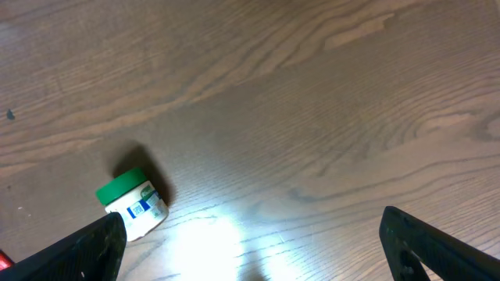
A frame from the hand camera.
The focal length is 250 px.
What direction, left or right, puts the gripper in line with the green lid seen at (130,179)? left
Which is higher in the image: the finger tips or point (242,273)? the finger tips
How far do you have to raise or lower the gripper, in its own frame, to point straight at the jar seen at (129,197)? down: 13.0 centimetres
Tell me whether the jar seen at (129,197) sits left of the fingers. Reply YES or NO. YES
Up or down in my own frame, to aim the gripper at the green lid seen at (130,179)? down
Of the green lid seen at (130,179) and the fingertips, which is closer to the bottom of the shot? the fingertips
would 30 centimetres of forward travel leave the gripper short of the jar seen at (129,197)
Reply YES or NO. NO
